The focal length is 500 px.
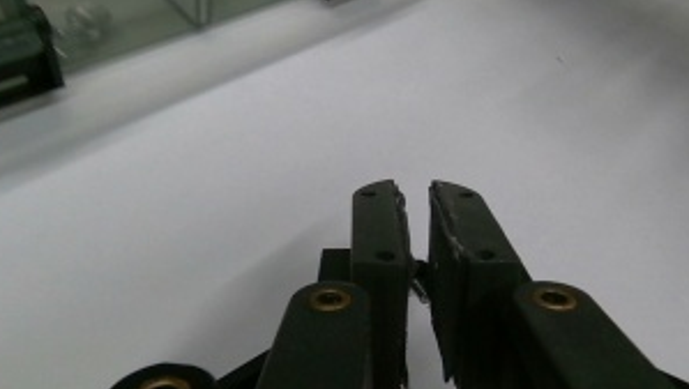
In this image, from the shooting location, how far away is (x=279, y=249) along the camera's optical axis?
0.416 ft

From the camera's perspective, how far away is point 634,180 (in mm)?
172

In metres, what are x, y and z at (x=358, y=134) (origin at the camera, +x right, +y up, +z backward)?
(0.005, 0.018, -0.155)

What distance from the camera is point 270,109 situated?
0.501ft

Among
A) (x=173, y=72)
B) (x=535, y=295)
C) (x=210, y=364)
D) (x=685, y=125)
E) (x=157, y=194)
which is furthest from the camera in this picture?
(x=685, y=125)

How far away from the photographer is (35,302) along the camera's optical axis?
0.108 m

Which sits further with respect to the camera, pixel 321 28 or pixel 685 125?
pixel 685 125

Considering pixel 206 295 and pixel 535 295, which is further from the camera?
pixel 206 295

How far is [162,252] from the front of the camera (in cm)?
12.0

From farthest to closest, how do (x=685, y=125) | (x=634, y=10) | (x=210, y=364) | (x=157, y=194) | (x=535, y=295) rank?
1. (x=634, y=10)
2. (x=685, y=125)
3. (x=157, y=194)
4. (x=210, y=364)
5. (x=535, y=295)

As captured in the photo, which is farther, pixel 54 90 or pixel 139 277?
pixel 54 90

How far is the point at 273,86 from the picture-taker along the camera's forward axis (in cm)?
15.8

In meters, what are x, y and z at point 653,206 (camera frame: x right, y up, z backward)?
(0.108, -0.004, -0.168)

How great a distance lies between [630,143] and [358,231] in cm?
14.7

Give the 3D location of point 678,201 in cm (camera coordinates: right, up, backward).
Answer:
(12.1, -0.2, -17.2)

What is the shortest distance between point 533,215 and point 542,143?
0.033 metres

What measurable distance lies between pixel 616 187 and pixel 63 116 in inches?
6.74

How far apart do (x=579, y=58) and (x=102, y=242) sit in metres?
0.191

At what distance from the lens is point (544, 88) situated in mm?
190

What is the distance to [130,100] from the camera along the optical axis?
0.143 metres

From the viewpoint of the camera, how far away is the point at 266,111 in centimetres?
15.2

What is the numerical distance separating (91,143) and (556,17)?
194 millimetres

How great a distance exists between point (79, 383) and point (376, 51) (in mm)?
134
